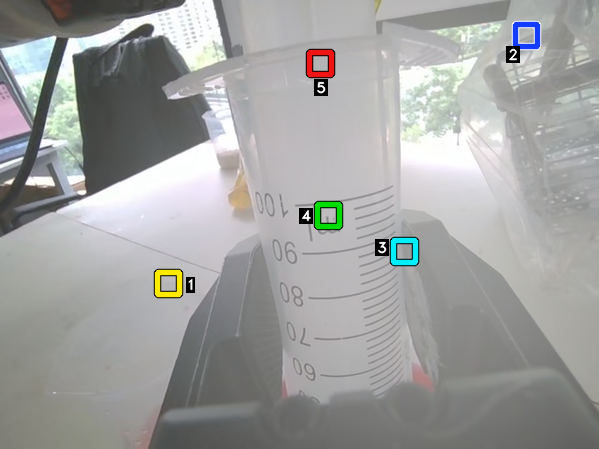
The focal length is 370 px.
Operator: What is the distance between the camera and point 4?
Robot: Around 3.0 in
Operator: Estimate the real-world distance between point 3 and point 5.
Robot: Around 1.8 in
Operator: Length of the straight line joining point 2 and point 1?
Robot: Around 14.3 in
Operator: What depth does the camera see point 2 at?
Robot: Around 11.0 in
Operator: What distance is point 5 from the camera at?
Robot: Around 2.7 in
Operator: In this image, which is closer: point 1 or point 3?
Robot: Point 3
